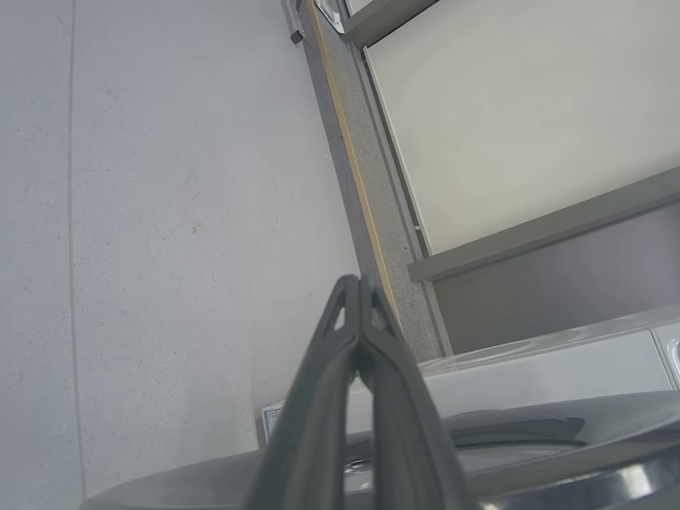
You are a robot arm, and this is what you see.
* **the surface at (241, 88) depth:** 114.1 cm
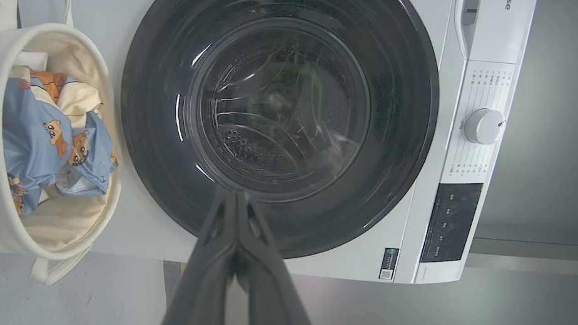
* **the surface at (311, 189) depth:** 53.2 cm
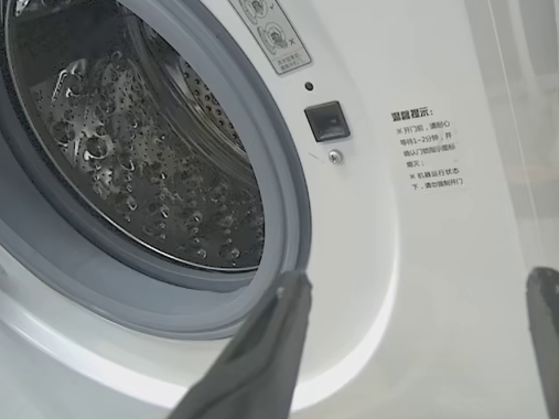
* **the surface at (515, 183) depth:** 28.9 cm
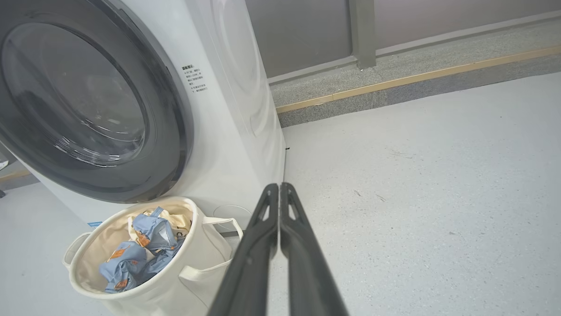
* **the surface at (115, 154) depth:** 53.8 cm
